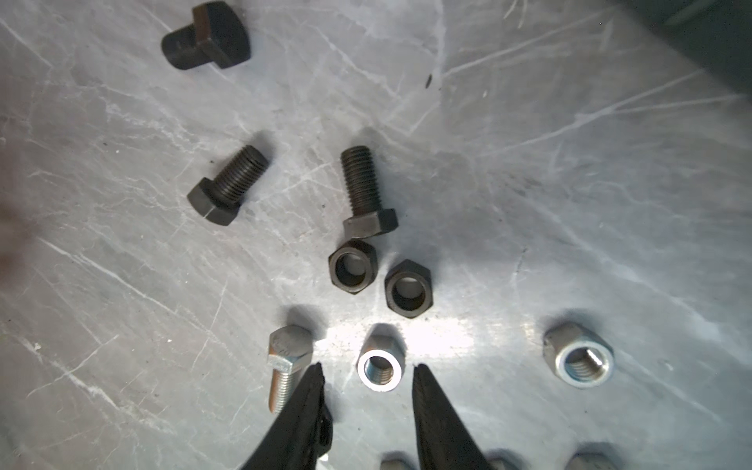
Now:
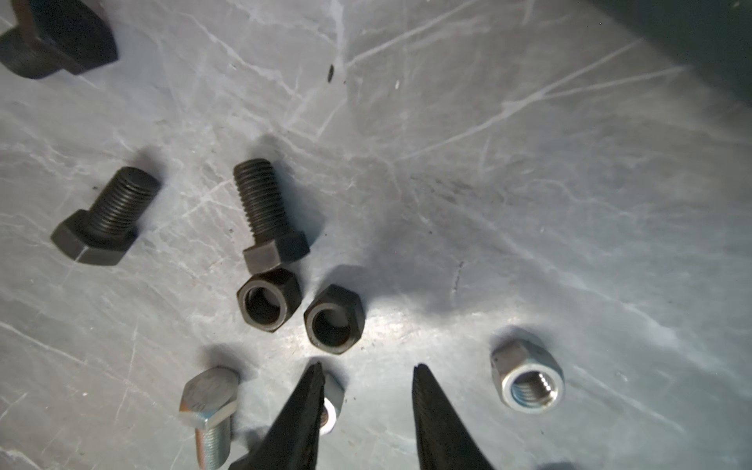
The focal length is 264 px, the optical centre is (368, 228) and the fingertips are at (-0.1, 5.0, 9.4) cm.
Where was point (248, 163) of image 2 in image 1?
[355, 149]
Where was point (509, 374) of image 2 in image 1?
[564, 348]
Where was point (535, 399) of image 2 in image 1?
[586, 374]
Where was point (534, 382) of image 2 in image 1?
[585, 359]
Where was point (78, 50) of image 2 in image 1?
[231, 50]
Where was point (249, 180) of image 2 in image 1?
[355, 162]
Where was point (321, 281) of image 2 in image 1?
[396, 255]
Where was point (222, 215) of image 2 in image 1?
[318, 192]
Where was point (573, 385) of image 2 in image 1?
[619, 370]
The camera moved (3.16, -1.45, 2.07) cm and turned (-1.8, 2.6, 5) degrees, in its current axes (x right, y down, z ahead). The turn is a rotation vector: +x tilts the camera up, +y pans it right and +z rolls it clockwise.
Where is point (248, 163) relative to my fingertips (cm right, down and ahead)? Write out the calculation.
Match in image 1: (355, 149)
Lens distortion: small
Corrected for the turn = (355, 149) rotated by (1.8, -2.6, -5) degrees = (335, 142)
Parallax in x = 335 - 248 = 87 px
Pixels from centre = 335 - 368 = -33 px
Depth = (focal length × move right - pixels from centre × move ahead) / parallax = (264 × 3.16 - (-33) × 2.07) / 87 = (834.24 - (-68.31)) / 87 = 902.55 / 87 = 10.4 cm
Right of the camera ≈ -4.7 cm
Down from the camera ≈ -2.4 cm
Offset = (right, down, depth) - fingertips = (-4.7, -2.4, 10.4) - (-0.1, 5.0, 9.4) = (-4.6, -7.4, 1.0) cm
Would closing now pinch that exact spot? no
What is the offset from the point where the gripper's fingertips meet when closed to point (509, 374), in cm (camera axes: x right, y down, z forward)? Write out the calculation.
Match in image 1: (564, 348)
Lens distortion: small
Corrected for the turn = (564, 348) rotated by (1.8, -2.6, -5) degrees = (553, 318)
Parallax in y = 318 - 374 = -56 px
Pixels from centre = 318 - 228 = 90 px
Depth = (focal length × move down - pixels from centre × move ahead) / parallax = (264 × (-1.45) - 90 × 2.07) / (-56) = (-382.8 - 186.3) / (-56) = -569.1 / (-56) = 10.2 cm
Right of the camera ≈ 5.5 cm
Down from the camera ≈ 5.3 cm
Offset = (right, down, depth) - fingertips = (5.5, 5.3, 10.2) - (-0.1, 5.0, 9.4) = (5.6, 0.3, 0.8) cm
Would closing now pinch that exact spot? no
